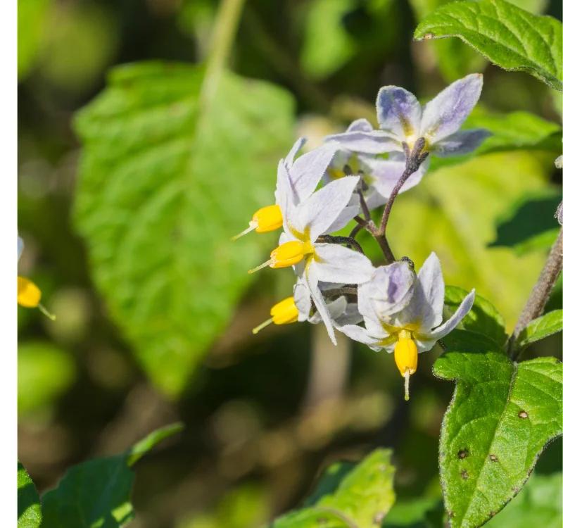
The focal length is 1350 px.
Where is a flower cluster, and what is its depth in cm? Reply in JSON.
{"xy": [355, 195], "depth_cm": 12.2}
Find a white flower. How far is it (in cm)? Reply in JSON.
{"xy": [317, 250], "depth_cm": 11.6}
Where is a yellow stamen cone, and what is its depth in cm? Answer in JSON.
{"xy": [406, 358], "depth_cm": 11.6}
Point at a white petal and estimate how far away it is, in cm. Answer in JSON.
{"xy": [319, 300], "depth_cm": 11.5}
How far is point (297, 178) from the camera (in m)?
0.118
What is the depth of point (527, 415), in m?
0.114
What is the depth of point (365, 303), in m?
0.115
